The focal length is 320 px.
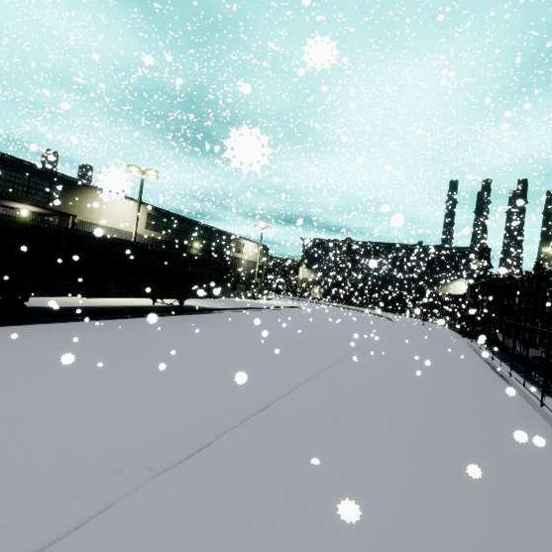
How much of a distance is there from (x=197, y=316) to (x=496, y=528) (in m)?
18.3

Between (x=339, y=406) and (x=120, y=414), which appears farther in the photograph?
(x=339, y=406)

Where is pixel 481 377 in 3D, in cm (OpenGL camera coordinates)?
(760, -376, -1152)

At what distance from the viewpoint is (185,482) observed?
3.79 m

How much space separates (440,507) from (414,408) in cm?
364

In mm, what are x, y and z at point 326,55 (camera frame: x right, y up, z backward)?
(235, 1009, -1453)

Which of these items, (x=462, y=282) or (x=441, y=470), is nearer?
(x=441, y=470)

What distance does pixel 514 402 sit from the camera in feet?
32.2

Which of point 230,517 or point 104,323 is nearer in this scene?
point 230,517

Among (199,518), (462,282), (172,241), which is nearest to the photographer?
(199,518)

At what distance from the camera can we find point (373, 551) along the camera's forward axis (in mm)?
3065

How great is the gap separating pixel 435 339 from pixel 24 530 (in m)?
23.2

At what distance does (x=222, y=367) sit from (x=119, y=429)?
4.46m

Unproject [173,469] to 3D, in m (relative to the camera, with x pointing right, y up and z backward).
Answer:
(-1.27, -2.42, -4.00)

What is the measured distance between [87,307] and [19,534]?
15.6 metres

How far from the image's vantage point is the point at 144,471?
3.86 m

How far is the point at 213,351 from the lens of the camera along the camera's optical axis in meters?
11.6

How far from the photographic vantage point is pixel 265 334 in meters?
7.98

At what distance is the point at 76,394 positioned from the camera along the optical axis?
21.4 feet

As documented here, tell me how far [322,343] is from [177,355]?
26.1 ft

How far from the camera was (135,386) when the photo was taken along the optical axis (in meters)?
7.35

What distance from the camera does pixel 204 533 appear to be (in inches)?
120

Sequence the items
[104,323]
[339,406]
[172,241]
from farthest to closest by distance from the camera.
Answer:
1. [172,241]
2. [104,323]
3. [339,406]
